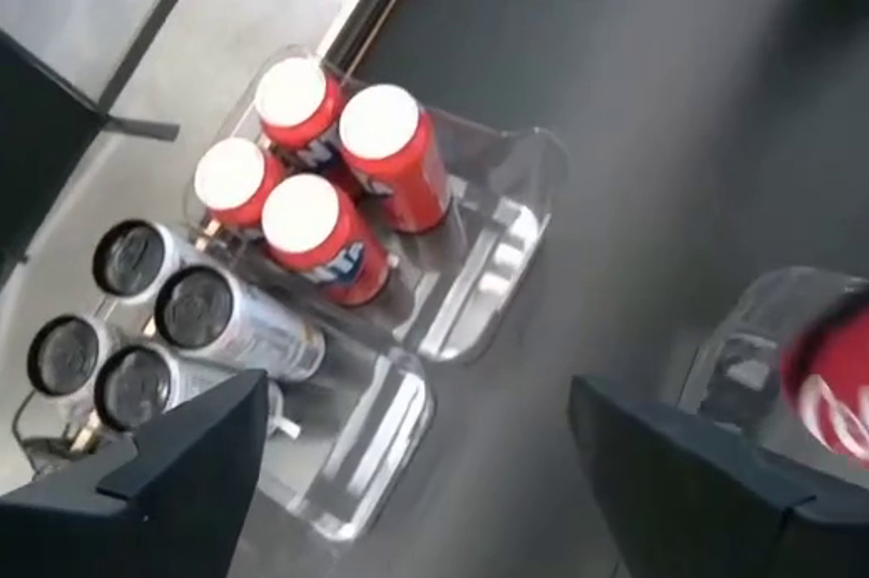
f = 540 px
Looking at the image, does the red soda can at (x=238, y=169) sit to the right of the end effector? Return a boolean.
False
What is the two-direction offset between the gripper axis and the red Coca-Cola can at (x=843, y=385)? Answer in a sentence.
Move 187 millimeters to the right and 52 millimeters down.
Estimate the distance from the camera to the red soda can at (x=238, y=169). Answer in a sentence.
It's about 379 millimeters away.
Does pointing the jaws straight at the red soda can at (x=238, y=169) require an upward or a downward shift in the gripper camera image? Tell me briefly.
Needs to go up.
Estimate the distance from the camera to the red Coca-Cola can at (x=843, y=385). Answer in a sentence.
It's 224 millimeters away.
